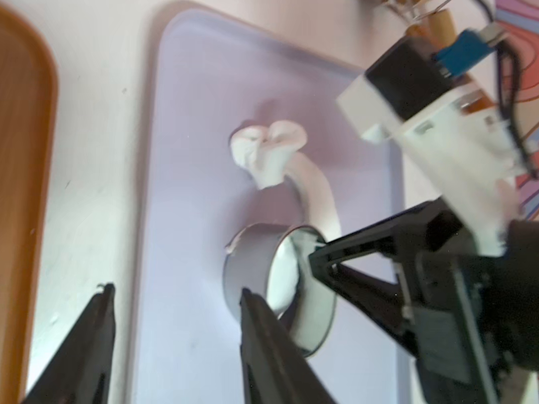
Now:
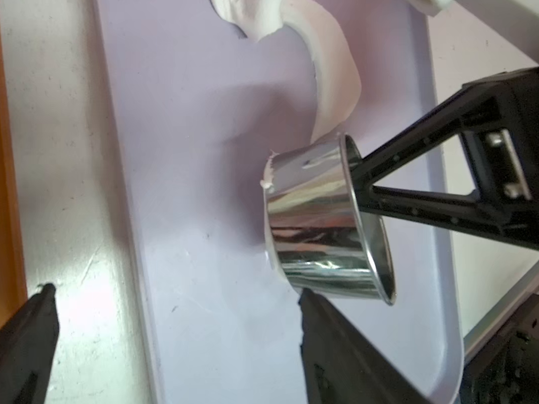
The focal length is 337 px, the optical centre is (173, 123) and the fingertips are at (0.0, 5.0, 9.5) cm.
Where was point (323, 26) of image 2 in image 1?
[316, 184]
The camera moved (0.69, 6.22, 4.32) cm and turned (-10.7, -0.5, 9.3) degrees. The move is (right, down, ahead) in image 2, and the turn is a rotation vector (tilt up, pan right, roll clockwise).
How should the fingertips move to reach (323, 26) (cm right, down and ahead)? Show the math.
Match in image 1: (316, 184)
Lens distortion: small, but non-square pixels can throw off triangulation
Estimated depth ≈ 21.5 cm
Right of the camera ≈ 9.5 cm
Down from the camera ≈ -5.7 cm
From the fingertips = (right, down, depth) - fingertips = (9.5, -5.7, 21.5) - (0.0, 5.0, 9.5) = (9.5, -10.7, 12.0) cm
Between the fingers? no
